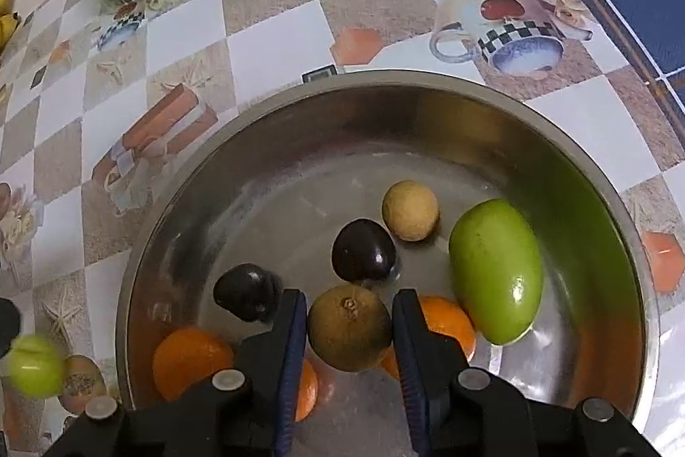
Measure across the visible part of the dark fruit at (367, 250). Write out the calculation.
Actual size ~ 2.6 cm
Edges: (332, 250), (395, 250)
Apparent size = 395 - 332 = 63 px
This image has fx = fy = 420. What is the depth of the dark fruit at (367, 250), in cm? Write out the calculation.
Distance = focal length * actual size / apparent size = 420 * 2.6 / 63 = 17.3 cm
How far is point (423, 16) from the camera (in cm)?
22.3
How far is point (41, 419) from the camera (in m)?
0.201
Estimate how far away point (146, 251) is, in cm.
18.2
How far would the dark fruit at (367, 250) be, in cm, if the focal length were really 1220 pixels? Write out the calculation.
Distance = focal length * actual size / apparent size = 1220 * 2.6 / 63 = 50.3 cm
